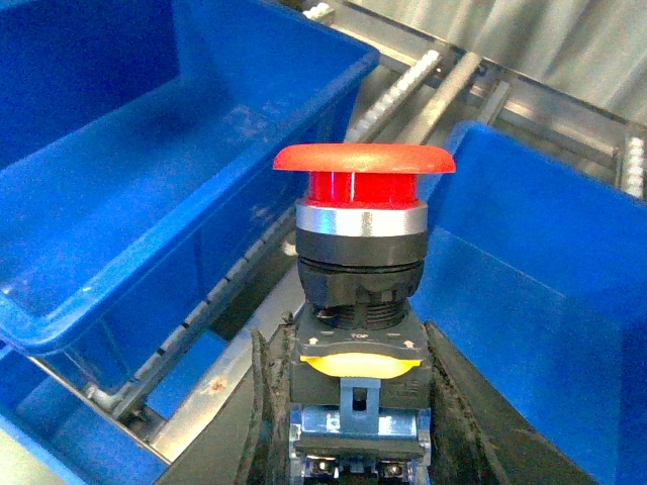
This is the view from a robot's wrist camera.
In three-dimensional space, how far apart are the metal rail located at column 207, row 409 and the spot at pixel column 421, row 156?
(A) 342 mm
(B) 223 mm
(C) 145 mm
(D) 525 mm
A
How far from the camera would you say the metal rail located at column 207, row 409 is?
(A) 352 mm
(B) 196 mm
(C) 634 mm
A
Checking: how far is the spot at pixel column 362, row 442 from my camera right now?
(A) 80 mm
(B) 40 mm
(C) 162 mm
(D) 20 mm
A
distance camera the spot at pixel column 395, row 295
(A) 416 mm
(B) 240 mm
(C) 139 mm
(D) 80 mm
D
